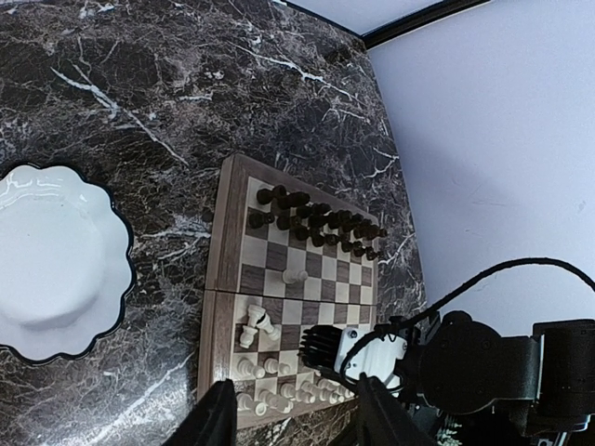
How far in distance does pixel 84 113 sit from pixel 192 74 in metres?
0.135

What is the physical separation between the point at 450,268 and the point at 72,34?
0.837 metres

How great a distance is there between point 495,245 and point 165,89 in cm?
71.5

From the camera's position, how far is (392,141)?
667mm

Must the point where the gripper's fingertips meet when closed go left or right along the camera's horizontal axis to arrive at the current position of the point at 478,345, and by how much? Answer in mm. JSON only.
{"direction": "right", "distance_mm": 108}

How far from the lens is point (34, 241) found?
19.0 cm

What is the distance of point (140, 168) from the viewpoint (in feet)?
0.891

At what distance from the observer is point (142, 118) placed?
276 millimetres

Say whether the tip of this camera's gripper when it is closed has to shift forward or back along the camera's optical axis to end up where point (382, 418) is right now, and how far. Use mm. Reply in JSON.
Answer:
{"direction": "back", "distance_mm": 28}

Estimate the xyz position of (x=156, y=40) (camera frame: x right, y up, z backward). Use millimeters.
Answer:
(-146, 202, -290)

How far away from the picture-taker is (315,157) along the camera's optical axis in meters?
0.458

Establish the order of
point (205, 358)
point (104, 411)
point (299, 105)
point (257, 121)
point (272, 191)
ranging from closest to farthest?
point (104, 411) → point (205, 358) → point (272, 191) → point (257, 121) → point (299, 105)

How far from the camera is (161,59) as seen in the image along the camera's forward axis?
0.965ft

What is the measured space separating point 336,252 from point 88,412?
34.3cm

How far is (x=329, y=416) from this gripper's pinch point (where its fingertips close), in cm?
39.3

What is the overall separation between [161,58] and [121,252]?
216 millimetres

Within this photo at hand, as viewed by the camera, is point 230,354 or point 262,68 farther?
point 262,68

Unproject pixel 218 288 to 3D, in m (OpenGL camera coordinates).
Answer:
(-0.066, -0.060, -0.288)

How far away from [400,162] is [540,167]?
344mm

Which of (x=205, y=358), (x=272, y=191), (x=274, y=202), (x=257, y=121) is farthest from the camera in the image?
(x=257, y=121)

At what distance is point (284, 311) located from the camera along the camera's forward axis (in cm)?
34.1

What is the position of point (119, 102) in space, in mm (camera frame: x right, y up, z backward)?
(-162, 116, -259)

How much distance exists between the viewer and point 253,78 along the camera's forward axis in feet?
1.276

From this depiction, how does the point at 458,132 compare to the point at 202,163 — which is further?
the point at 458,132

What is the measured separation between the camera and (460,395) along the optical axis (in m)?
0.149

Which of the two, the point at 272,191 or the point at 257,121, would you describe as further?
the point at 257,121

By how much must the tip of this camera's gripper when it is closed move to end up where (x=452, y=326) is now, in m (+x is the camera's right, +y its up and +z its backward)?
(0.096, -0.008, -0.077)
